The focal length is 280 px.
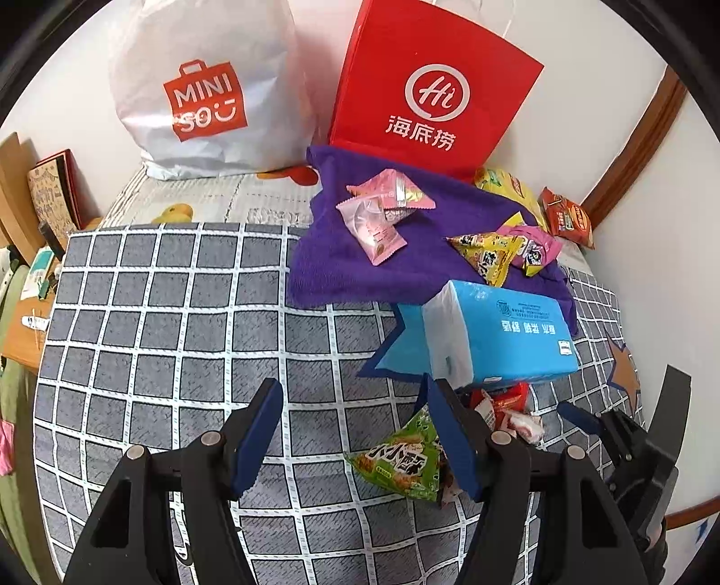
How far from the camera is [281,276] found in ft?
0.77

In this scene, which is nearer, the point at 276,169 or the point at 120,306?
the point at 120,306

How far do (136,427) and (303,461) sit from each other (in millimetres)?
131

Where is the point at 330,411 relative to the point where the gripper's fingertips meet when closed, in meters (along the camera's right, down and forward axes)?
(-0.018, 0.039, 0.066)

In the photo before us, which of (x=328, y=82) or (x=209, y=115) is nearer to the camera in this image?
(x=209, y=115)

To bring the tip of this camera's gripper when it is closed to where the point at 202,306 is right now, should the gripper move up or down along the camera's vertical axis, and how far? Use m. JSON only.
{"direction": "up", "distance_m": 0.040}

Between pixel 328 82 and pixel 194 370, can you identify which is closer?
pixel 194 370

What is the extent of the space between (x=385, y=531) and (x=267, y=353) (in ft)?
0.53

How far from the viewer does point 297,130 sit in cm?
28.6

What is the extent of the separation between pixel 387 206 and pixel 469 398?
207 millimetres

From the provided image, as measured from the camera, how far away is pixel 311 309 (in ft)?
0.77

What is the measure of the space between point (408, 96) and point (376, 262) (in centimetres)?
22.3

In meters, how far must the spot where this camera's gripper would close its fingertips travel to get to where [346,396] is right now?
0.08

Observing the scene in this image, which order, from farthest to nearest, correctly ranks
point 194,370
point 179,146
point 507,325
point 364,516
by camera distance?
point 179,146
point 507,325
point 194,370
point 364,516

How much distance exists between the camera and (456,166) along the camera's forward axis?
1.137 feet

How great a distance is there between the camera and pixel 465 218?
0.37m

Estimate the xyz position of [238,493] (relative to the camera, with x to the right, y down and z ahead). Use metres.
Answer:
(-0.032, 0.050, 0.060)

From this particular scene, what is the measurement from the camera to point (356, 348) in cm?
22.7

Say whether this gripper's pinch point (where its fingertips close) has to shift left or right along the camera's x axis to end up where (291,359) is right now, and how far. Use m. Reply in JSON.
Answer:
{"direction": "left", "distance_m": 0.048}

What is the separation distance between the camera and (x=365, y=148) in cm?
32.8

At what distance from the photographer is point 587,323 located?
13.61 inches

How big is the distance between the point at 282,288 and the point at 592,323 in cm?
49.5

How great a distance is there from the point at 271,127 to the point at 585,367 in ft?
1.70

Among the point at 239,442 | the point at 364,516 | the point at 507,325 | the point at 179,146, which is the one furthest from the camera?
the point at 179,146

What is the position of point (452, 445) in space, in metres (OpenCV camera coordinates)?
(0.033, 0.045, 0.082)

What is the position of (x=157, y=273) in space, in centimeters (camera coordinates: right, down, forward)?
(-18.1, -3.6, 20.5)

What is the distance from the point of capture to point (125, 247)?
0.20 meters
